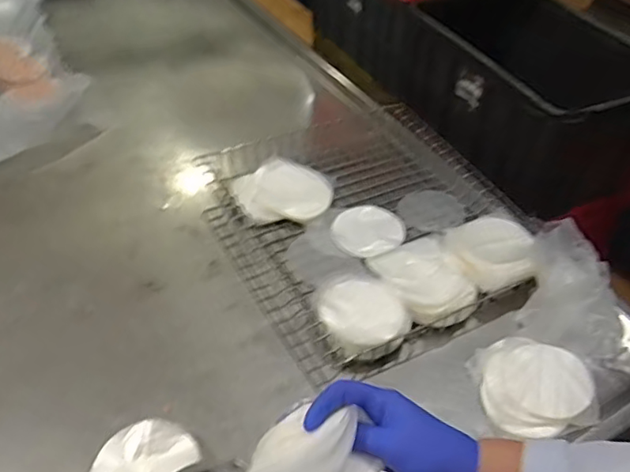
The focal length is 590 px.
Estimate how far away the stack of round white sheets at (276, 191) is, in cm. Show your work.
Edges: (230, 192), (333, 190)
Actual size ~ 18.2 cm
Apparent size = sqrt((333 - 230)**2 + (192 - 190)**2) = 103 px
Depth = focal length * actual size / apparent size = 590 * 18.2 / 103 = 104.3 cm
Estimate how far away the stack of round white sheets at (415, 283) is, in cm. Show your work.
Edges: (399, 247), (462, 320)
Actual size ~ 15.0 cm
Apparent size = sqrt((462 - 399)**2 + (320 - 247)**2) = 96 px
Depth = focal length * actual size / apparent size = 590 * 15.0 / 96 = 92.2 cm
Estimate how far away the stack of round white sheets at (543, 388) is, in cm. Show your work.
Edges: (477, 386), (596, 387)
Actual size ~ 16.5 cm
Apparent size = sqrt((596 - 477)**2 + (387 - 386)**2) = 119 px
Depth = focal length * actual size / apparent size = 590 * 16.5 / 119 = 81.8 cm
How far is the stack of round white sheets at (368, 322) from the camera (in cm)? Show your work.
Edges: (316, 317), (411, 317)
Actual size ~ 13.9 cm
Apparent size = 411 - 316 = 95 px
Depth = focal length * actual size / apparent size = 590 * 13.9 / 95 = 86.3 cm
